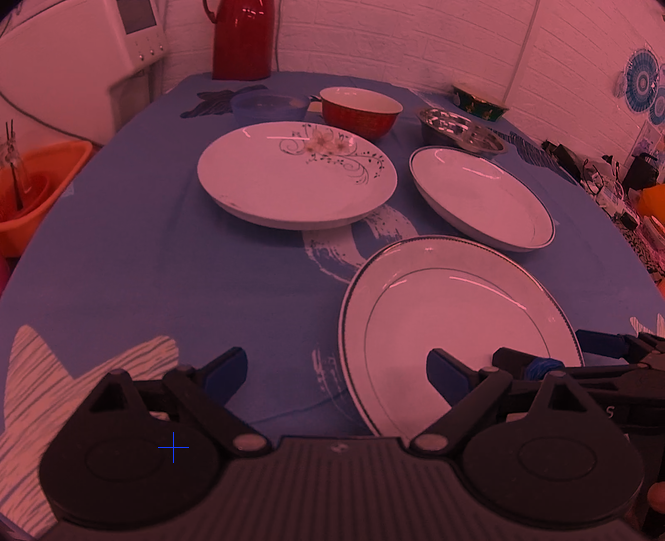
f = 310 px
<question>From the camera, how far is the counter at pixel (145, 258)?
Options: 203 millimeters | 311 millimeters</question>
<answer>203 millimeters</answer>
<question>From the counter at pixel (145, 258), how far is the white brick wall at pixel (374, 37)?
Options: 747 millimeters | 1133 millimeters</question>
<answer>747 millimeters</answer>
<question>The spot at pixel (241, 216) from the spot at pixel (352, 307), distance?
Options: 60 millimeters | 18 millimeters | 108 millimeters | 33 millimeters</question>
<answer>108 millimeters</answer>
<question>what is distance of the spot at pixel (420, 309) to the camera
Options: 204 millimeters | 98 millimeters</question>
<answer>204 millimeters</answer>
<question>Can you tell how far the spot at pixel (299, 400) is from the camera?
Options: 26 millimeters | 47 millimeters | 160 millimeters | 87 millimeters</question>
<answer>160 millimeters</answer>
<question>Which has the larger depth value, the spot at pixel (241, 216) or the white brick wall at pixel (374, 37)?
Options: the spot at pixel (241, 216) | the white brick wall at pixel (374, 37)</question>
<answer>the white brick wall at pixel (374, 37)</answer>
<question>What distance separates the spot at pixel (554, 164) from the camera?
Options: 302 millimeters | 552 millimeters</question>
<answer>552 millimeters</answer>
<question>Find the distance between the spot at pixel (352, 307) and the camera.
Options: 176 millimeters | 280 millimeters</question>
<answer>176 millimeters</answer>
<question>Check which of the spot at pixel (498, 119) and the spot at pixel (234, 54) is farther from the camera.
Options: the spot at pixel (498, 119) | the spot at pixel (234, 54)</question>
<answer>the spot at pixel (498, 119)</answer>
